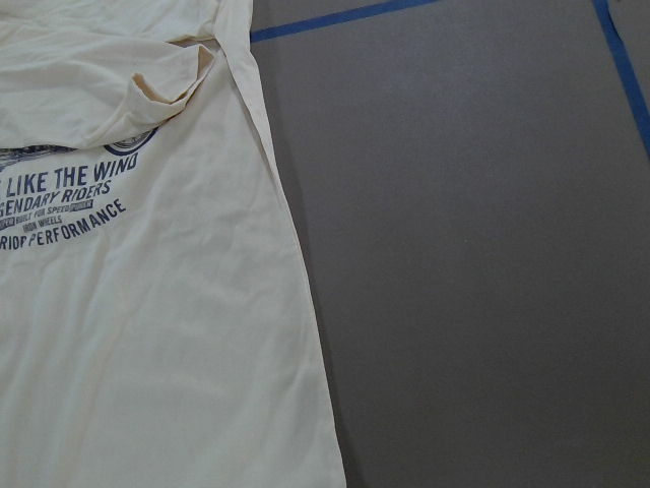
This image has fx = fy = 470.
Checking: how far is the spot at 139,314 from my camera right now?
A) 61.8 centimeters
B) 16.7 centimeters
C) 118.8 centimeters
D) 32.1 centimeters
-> D) 32.1 centimeters
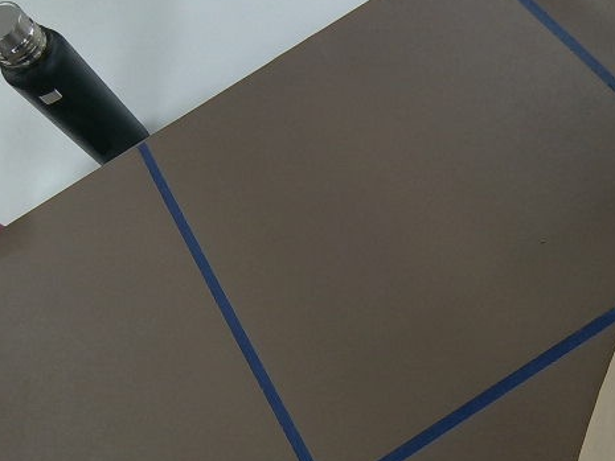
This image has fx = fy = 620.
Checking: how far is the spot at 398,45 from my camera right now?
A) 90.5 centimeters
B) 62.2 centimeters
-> B) 62.2 centimeters
